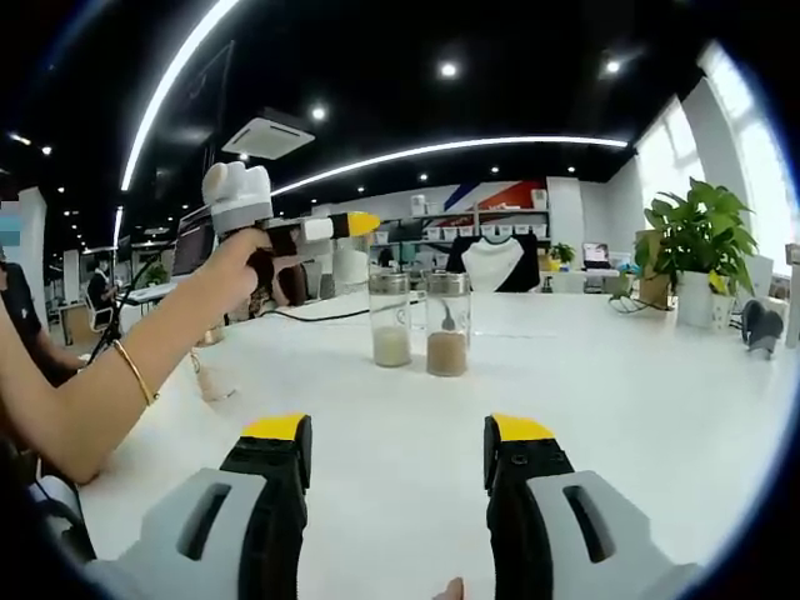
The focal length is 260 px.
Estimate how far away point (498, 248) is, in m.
1.14
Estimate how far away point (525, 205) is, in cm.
455.5
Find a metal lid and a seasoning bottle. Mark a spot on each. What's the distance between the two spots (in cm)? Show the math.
Metal lid: pixel (440, 284), depth ~ 29.7 cm
Seasoning bottle: pixel (390, 315), depth ~ 33.6 cm
Offset across the image ~ 6.9 cm
Depth offset = 33.6 - 29.7 = 3.9 cm
Straight-line distance = sqrt(offset across the image**2 + depth offset**2) = sqrt(6.9**2 + 3.9**2) = 7.9 cm
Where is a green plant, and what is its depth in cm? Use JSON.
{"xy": [563, 253], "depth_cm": 263.4}
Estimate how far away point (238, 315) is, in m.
1.93
